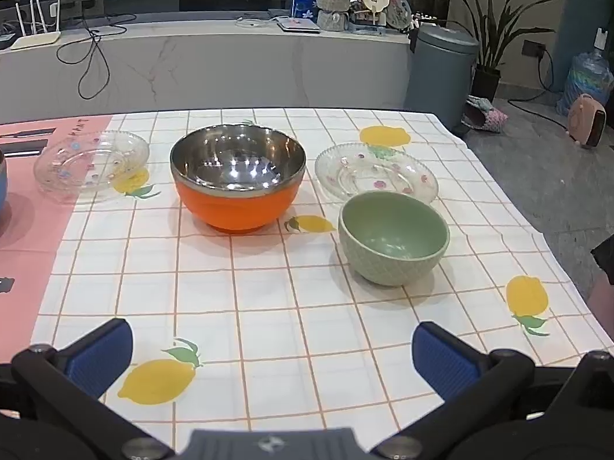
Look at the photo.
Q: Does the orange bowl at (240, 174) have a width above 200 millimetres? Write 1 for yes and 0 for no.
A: 0
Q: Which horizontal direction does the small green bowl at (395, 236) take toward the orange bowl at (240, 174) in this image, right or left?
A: Left
